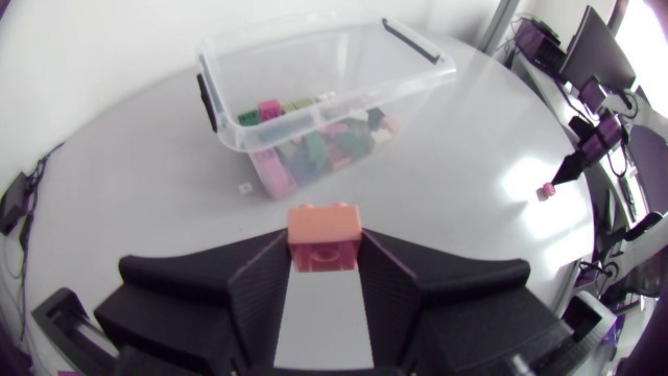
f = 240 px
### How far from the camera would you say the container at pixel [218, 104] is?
That's 17.7 centimetres.

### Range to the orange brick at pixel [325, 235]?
Looks like 9.9 centimetres.

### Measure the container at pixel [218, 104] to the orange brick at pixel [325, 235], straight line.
Roughly 14.3 centimetres in a straight line.

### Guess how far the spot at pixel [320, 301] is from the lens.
25.7 centimetres, roughly.

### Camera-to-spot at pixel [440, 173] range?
Roughly 37.1 centimetres from the viewpoint.

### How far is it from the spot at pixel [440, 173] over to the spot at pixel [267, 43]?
Looks like 34.0 centimetres.

